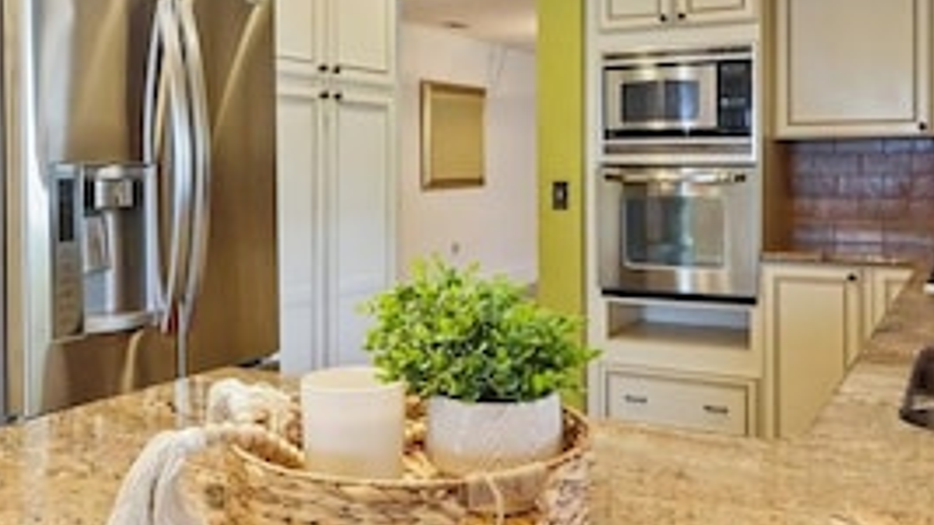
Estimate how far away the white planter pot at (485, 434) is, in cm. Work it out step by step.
Edge pixels: (425, 436), (564, 432)
Actual span ~ 11.8 cm
Apparent span = sqrt((564 - 425)**2 + (436 - 432)**2) = 139 px
Focal length ~ 970 px
Depth = focal length * actual span / apparent span = 970 * 11.8 / 139 = 82.3 cm
